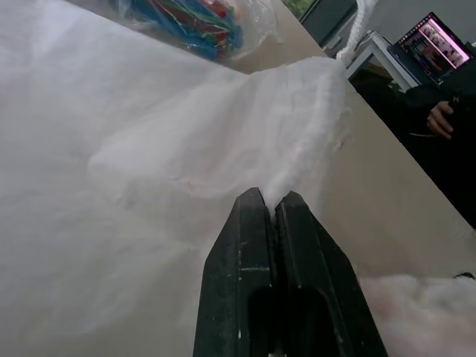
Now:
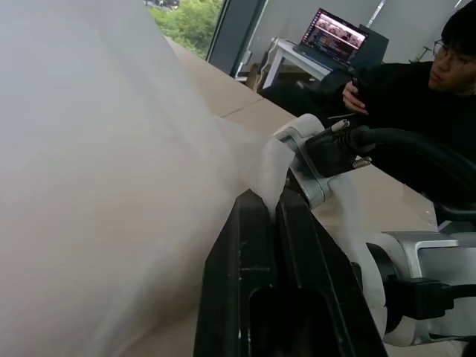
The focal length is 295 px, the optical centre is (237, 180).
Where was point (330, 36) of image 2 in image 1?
[431, 45]
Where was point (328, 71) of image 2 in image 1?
[416, 83]
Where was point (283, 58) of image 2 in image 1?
[372, 54]
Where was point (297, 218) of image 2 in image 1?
on the gripper
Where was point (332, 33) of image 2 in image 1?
[434, 44]
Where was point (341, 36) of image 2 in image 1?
[443, 50]
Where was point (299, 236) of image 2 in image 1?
on the gripper
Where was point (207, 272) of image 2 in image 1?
on the gripper
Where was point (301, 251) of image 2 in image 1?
on the gripper
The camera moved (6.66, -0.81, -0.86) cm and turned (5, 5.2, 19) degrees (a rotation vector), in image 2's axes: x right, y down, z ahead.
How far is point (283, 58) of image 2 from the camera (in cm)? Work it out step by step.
Match in image 1: (372, 54)
Lens distortion: small
With the camera's turn undone = (372, 54) rotated by (-5, -5.2, -19) degrees = (297, 56)
Disparity in x = 297 - 283 = 14 px
Pixels from centre = 297 - 237 = 60 px
Depth = (focal length * move right - pixels from centre * move ahead) / disparity = (295 * 6.66 - 60 * (-0.86)) / 14 = (1964.7 - (-51.6)) / 14 = 2016.3 / 14 = 144.0 cm
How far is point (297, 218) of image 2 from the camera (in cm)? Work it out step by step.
Match in image 1: it moves with the camera, so can't triangulate
Estimated depth ~ 7.1 cm
